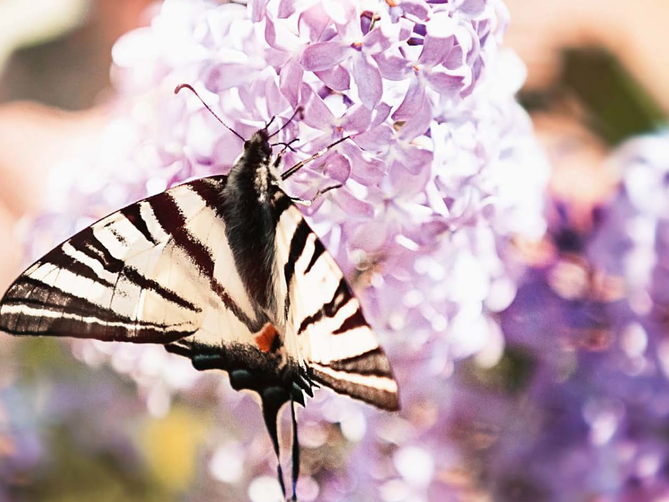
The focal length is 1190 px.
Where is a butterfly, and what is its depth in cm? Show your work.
Pixel: (216, 292)
Edges: (57, 247), (382, 349)
Span in the image = √((382 − 57)² + (349 − 247)²) = 341 px
Physical span ≈ 4.9 cm
Distance from the camera = focal length × physical span / span in the image = 1190 × 4.9 / 341 = 17.1 cm
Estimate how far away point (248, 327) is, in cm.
17.6
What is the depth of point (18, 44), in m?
0.258
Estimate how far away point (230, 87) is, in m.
0.168
